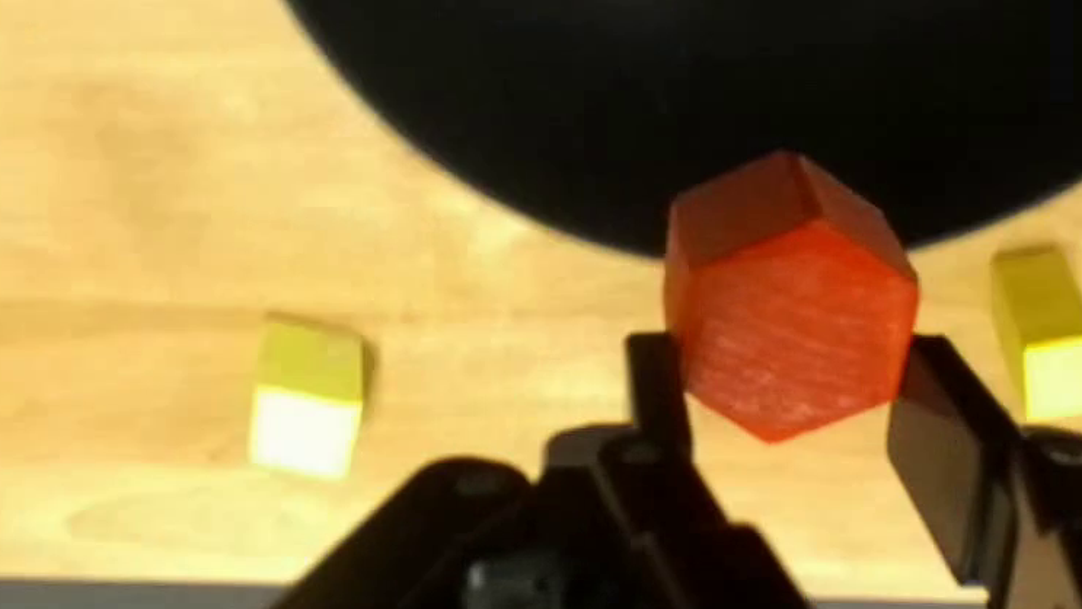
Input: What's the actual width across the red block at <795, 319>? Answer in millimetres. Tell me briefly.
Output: From the image, the width of the red block at <795, 319> is estimated at 37 mm.
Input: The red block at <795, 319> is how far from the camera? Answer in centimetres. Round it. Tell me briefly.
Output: Along the camera's viewing axis, the red block at <795, 319> is 16 cm out.
